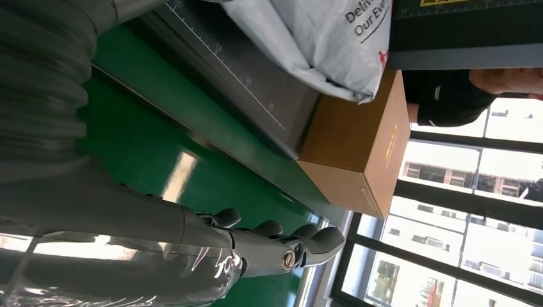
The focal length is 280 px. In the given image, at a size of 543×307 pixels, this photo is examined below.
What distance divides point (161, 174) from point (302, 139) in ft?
0.681

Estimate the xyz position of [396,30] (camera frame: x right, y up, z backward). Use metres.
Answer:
(0.162, 0.164, -0.354)

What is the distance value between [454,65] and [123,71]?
36.2 cm

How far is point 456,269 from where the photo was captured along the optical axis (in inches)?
85.49

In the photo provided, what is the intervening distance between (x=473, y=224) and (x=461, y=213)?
0.384 feet

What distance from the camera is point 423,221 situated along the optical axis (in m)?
2.454

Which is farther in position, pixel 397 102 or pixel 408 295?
pixel 408 295

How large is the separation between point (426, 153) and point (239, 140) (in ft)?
9.547

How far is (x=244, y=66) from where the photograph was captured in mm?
287

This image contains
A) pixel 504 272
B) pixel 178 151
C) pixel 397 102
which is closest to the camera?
pixel 178 151

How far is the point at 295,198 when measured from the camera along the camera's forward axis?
0.492 metres

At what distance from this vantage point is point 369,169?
1.333 ft

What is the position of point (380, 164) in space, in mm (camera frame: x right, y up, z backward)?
(179, -12, -448)

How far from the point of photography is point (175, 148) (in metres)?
0.303

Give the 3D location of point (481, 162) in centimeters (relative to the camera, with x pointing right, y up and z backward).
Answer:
(192.2, -5.2, -249.2)

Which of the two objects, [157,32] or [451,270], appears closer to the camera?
[157,32]

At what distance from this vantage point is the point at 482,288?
206.6cm

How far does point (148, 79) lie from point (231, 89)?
78mm

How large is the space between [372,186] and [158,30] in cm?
36.1

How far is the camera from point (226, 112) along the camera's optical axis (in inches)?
12.79

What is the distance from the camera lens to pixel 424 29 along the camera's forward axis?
334mm

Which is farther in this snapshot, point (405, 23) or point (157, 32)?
point (405, 23)

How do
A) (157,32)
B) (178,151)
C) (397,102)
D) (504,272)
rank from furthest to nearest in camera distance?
1. (504,272)
2. (397,102)
3. (178,151)
4. (157,32)
